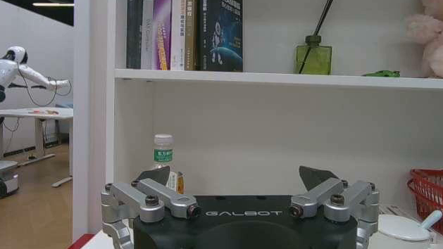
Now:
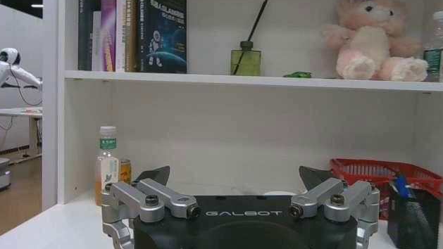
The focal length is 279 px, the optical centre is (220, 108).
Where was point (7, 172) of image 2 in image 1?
[15, 176]
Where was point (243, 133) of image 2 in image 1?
[306, 141]
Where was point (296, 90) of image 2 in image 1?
[369, 91]
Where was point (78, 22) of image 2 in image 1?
[127, 12]
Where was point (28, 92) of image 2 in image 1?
[36, 92]
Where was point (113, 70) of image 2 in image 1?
[168, 68]
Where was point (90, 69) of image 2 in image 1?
[139, 67]
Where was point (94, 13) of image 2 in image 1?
[144, 1]
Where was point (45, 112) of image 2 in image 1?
[76, 116]
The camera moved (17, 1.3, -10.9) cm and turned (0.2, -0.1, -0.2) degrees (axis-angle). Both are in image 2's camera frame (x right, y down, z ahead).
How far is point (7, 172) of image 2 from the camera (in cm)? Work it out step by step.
Match in image 1: (15, 176)
Lens distortion: small
With the camera's turn undone = (15, 176) rotated by (-0.2, 0.1, 0.2) degrees = (15, 176)
Parallax in x = 15 − 7 = 8 px, too small to triangulate
Estimated depth ≈ 275.8 cm
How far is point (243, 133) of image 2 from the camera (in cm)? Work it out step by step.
Match in image 1: (306, 141)
Lens distortion: small
With the camera's turn undone = (306, 141) rotated by (-0.2, 0.1, 0.2) degrees = (306, 142)
Parallax in x = 306 − 243 = 63 px
Pixels from centre = 306 − 220 = 86 px
Depth = (focal length × move right − pixels from centre × move ahead) / parallax = (279 × 17 − 86 × (-10.9)) / 63 = (4743 − (-937.4)) / 63 = 5680.4 / 63 = 90.2 cm
